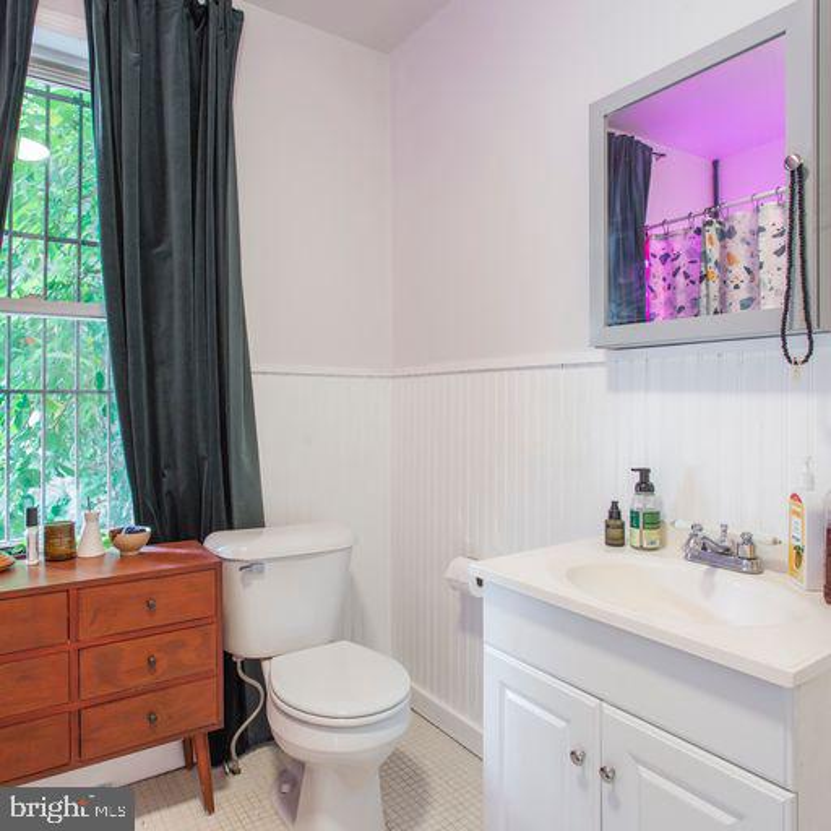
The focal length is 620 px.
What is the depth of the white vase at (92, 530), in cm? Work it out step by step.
Endpoints: (87, 509), (93, 558)
Physical size ≈ 14.1 cm
Size in pixels = √((93 - 87)² + (558 - 509)²) = 49 px
Distance from the camera = focal length · physical size / size in pixels = 620 · 14.1 / 49 = 178.4 cm
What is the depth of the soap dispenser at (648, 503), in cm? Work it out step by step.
Endpoints: (646, 467), (646, 550)
Physical size ≈ 19.7 cm
Size in pixels = 550 - 467 = 83 px
Distance from the camera = focal length · physical size / size in pixels = 620 · 19.7 / 83 = 147.2 cm
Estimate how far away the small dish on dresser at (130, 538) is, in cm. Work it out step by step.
Endpoints: (109, 536), (151, 536)
Physical size ≈ 12.0 cm
Size in pixels = 151 - 109 = 42 px
Distance from the camera = focal length · physical size / size in pixels = 620 · 12.0 / 42 = 177.1 cm
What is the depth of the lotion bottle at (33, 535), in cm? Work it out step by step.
Endpoints: (31, 505), (34, 565)
Physical size ≈ 16.3 cm
Size in pixels = √((34 - 31)² + (565 - 505)²) = 60 px
Distance from the camera = focal length · physical size / size in pixels = 620 · 16.3 / 60 = 168.4 cm
